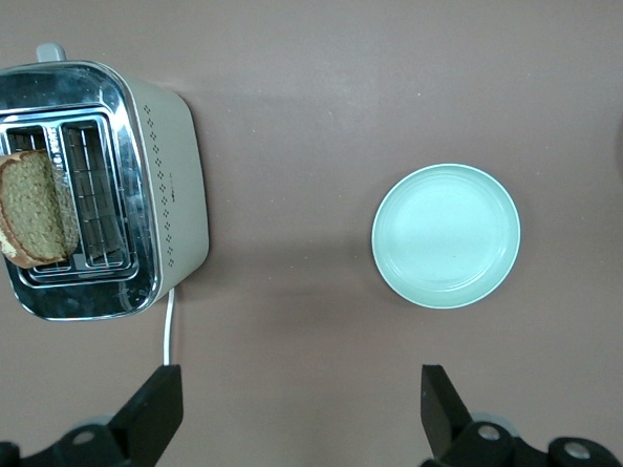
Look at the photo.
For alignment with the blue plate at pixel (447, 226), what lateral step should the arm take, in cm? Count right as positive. +17.3
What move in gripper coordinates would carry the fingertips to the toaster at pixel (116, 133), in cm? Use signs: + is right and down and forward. [-18.5, -12.2, +21.9]
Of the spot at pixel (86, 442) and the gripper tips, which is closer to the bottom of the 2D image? the spot at pixel (86, 442)
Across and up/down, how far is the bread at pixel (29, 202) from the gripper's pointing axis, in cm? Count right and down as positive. [-25.9, -6.0]
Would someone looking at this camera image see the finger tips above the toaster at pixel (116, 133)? no
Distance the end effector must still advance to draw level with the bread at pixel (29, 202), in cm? 20.5
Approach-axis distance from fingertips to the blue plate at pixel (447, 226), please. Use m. 0.398
